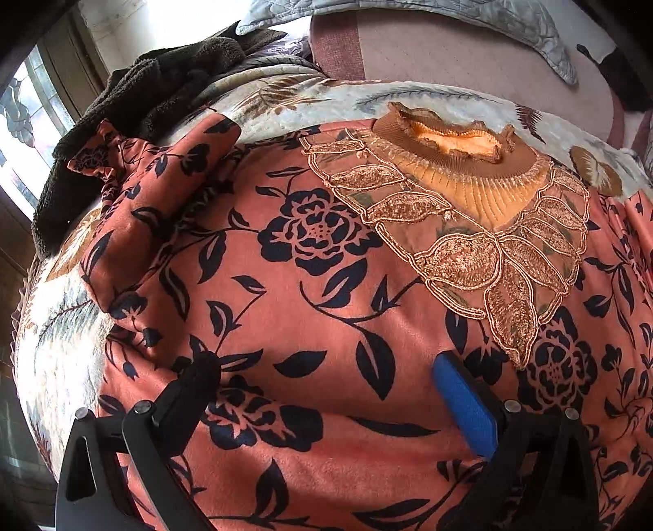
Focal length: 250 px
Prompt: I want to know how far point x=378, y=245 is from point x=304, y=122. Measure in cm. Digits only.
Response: 19.9

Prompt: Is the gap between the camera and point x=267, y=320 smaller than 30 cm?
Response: Yes.

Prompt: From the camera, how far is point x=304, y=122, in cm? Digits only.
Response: 24.3

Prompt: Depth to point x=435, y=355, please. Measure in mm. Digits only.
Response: 106

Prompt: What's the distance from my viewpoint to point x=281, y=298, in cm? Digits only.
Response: 13.1

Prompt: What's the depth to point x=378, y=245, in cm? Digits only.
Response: 13.6

